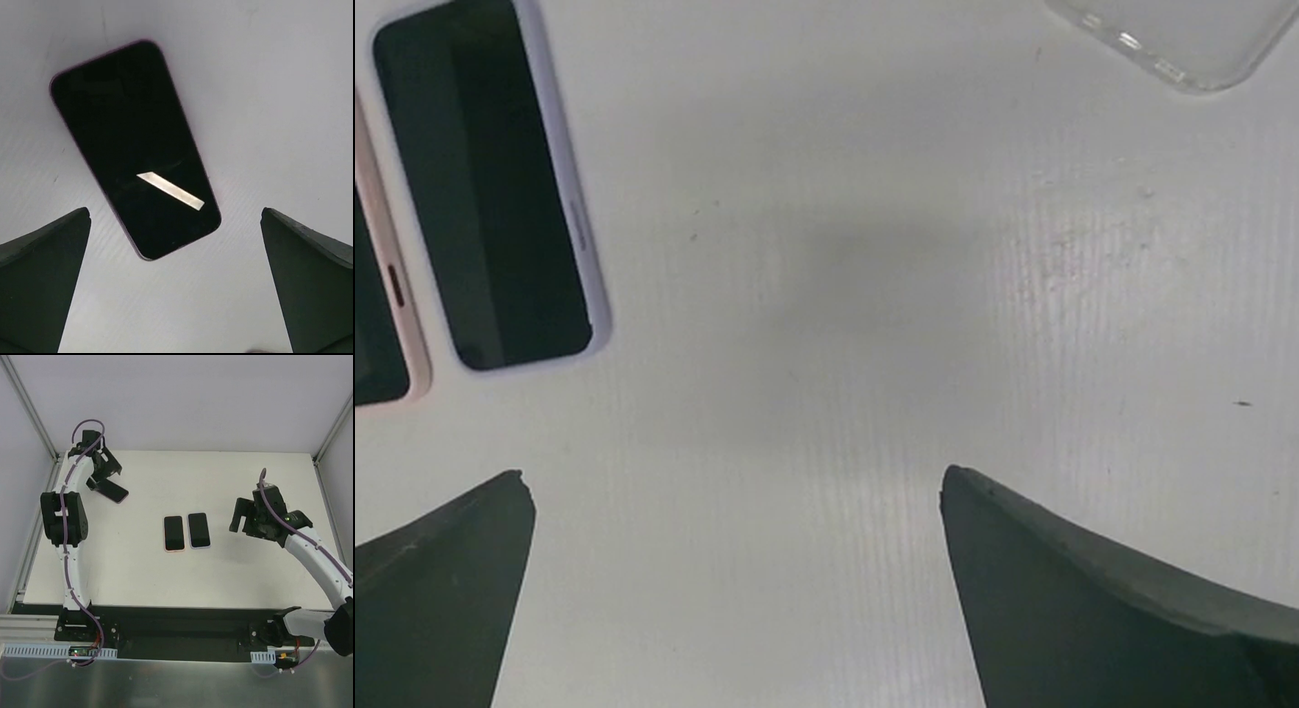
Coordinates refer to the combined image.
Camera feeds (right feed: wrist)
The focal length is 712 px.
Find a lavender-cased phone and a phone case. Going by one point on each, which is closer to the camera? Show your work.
Lavender-cased phone: at (488, 179), depth ≈ 28.9 cm
Phone case: at (1186, 15), depth ≈ 23.1 cm
Compare the depths: 23.1 < 28.9
Closer: phone case
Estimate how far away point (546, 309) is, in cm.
29.6
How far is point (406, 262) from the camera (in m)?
0.32
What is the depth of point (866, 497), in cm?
29.4
